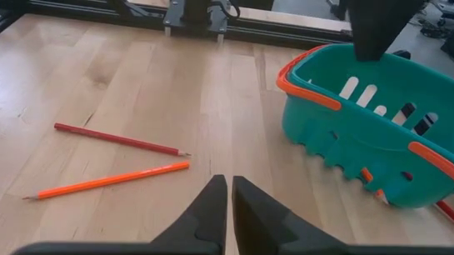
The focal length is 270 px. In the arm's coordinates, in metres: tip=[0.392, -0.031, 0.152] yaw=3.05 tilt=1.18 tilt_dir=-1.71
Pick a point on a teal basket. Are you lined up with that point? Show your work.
Teal basket: pixel (408, 165)
Spot straight below the gripper: below the image
Offset right in the image ≈ 0.206 m
Offset up in the image ≈ 0.118 m
Image right, in the arm's axes = (cos(yaw), sin(yaw)) = (cos(3.05), sin(3.05)) = (-0.996, 0.091)
Image up, in the arm's axes = (-sin(yaw), cos(yaw)) = (-0.091, -0.996)
Move = offset right × image right + offset up × image up = 0.206 × (-0.996, 0.091) + 0.118 × (-0.091, -0.996) = (-0.216, -0.099) m
Goal = tip + move = (0.392, -0.031) + (-0.216, -0.099) = (0.176, -0.130) m
Distance to move = √((-0.216)² + (-0.099)²) = 0.238 m
Lined up (within 0.02 m)? 0.238 ≥ 0.02, so no
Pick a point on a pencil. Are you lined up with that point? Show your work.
Pencil: pixel (45, 194)
Spot straight below the gripper: below the image
Offset right in the image ≈ -0.152 m
Offset up in the image ≈ 0.101 m
Image right, in the arm's axes = (cos(yaw), sin(yaw)) = (cos(3.05), sin(3.05)) = (-0.996, 0.091)
Image up, in the arm's axes = (-sin(yaw), cos(yaw)) = (-0.091, -0.996)
Move = offset right × image right + offset up × image up = -0.152 × (-0.996, 0.091) + 0.101 × (-0.091, -0.996) = (0.142, -0.114) m
Goal = tip + move = (0.392, -0.031) + (0.142, -0.114) = (0.534, -0.145) m
Distance to move = √(0.142² + (-0.114)²) = 0.182 m
Lined up (within 0.02 m)? 0.182 ≥ 0.02, so no
